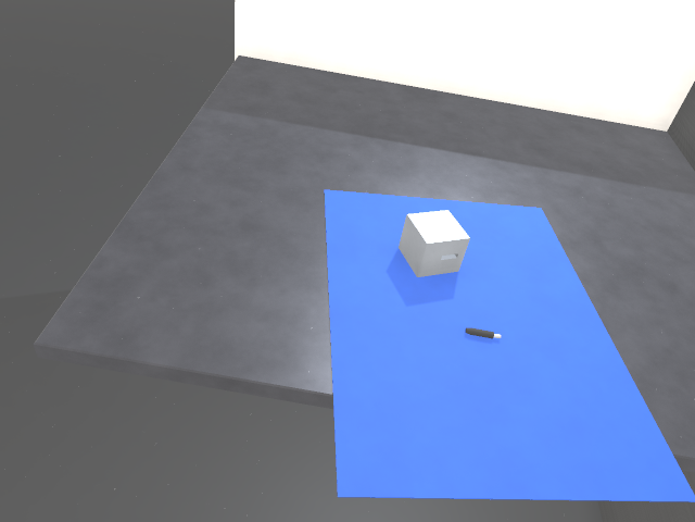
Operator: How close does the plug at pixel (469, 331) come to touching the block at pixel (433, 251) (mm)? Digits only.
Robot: 118
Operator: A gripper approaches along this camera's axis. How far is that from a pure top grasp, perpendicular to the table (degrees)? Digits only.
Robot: 50
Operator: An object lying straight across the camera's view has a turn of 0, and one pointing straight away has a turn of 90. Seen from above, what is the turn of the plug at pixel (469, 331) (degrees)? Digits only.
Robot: 7
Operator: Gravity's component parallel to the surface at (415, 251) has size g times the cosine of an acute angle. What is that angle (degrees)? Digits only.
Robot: 0
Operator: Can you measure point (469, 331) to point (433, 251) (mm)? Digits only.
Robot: 133
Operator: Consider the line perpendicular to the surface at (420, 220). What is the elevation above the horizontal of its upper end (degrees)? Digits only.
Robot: 90
